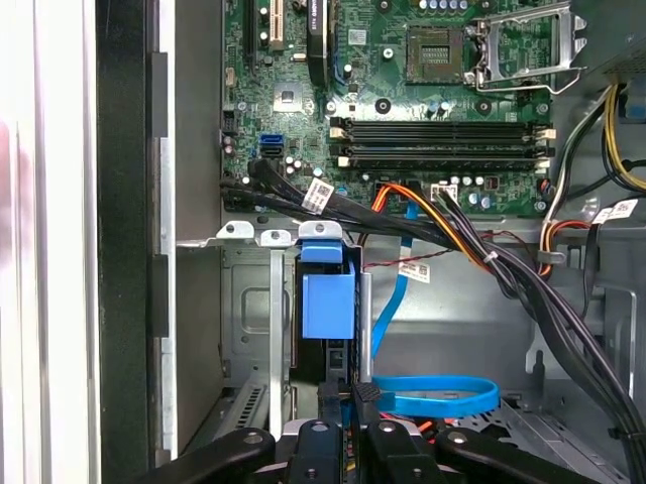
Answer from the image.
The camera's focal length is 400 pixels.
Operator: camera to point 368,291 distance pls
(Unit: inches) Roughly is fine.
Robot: Seen from the camera, point 368,291 lies at a depth of 7 inches.
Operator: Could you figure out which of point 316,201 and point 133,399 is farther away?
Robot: From the camera's viewpoint, the farther of point 316,201 and point 133,399 is point 316,201.
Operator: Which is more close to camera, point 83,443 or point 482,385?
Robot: Comparing point 83,443 with point 482,385, the nearer to the camera is point 482,385.
